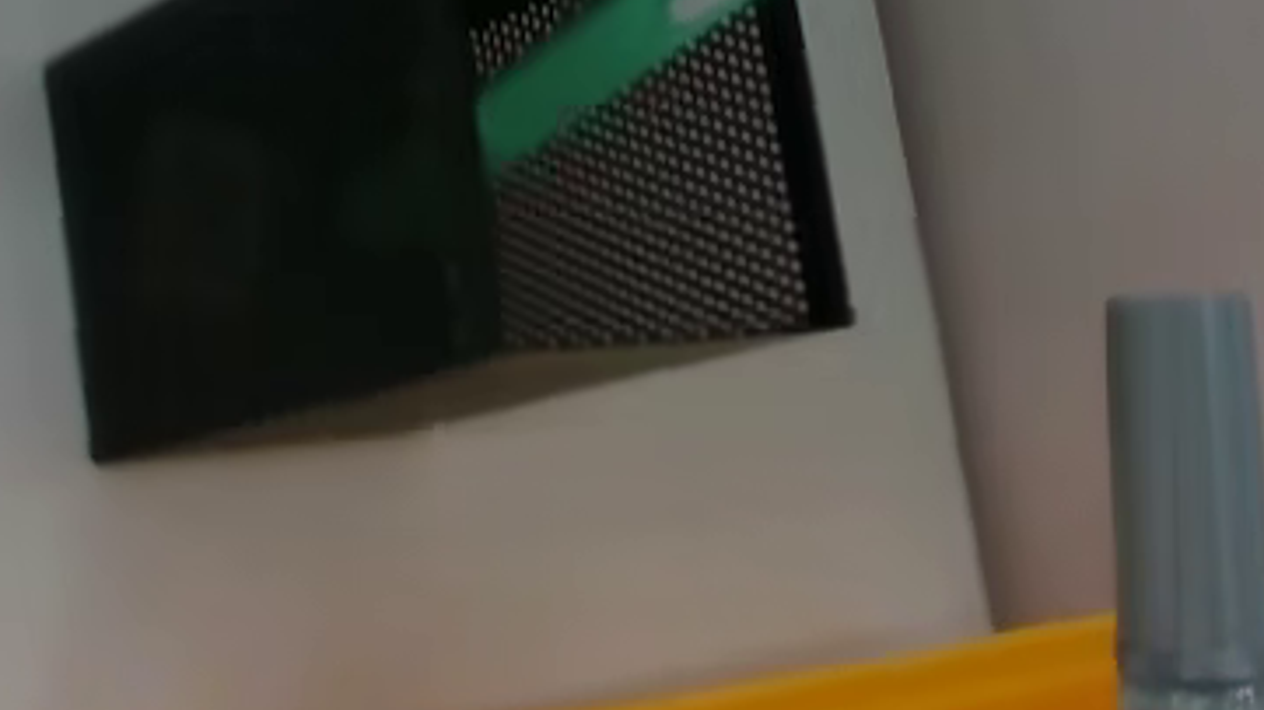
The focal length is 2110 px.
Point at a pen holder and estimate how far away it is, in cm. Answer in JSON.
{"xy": [299, 250], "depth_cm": 31.1}
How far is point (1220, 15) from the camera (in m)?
0.468
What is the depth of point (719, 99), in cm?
34.5
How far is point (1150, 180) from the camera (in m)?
0.482
